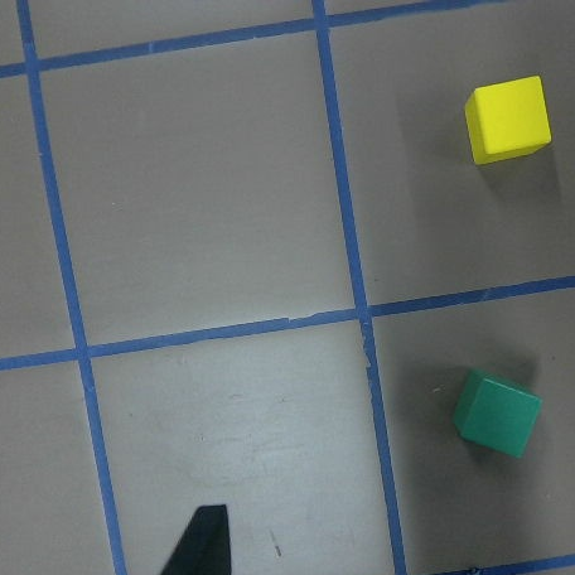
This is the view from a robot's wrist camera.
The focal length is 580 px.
[request] Teleop check — nudging the hand 0.13 metres forward, would it still be short of the yellow cube at (508, 120)?
[1] No
[2] Yes
[reply] [2]
[request] Does the yellow cube at (508, 120) appear on the right-hand side relative to the gripper?
[1] Yes
[2] No
[reply] [1]
[request] How far left or right should I steer the arm to line up with the green cube at (496, 411)?
[1] right 0.093 metres
[2] left 0.093 metres
[reply] [1]
[request] Quick check: fingertips to the green cube at (496, 411), along the approach axis, how far?
[1] 0.065 metres
[2] 0.584 metres
[3] 0.135 metres
[4] 0.281 metres
[reply] [4]
[request] Does the robot need to move its hand up or down, as its camera sees things, to point at the yellow cube at (508, 120)?
[1] up
[2] down
[reply] [1]
